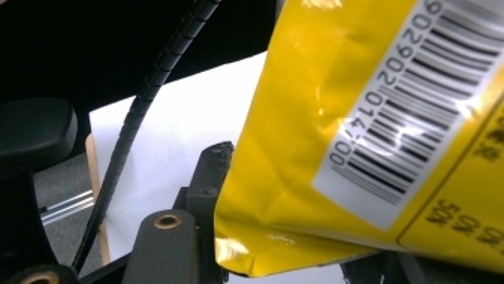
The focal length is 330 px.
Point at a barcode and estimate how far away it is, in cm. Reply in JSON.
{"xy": [423, 120], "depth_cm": 5.0}
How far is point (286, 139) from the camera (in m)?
0.061
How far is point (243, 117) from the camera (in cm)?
34.6
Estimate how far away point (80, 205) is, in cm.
122.9
